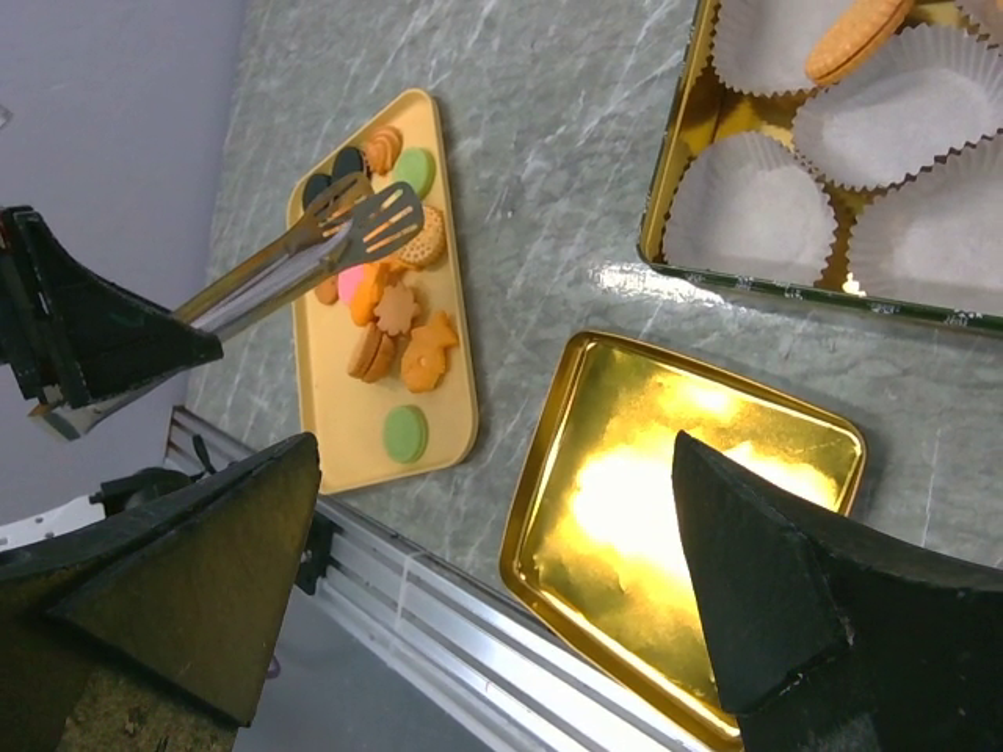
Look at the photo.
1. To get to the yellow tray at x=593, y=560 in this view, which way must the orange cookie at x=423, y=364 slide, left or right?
right
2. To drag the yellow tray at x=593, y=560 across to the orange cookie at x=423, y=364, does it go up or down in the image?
up
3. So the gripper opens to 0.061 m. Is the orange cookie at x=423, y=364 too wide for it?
no
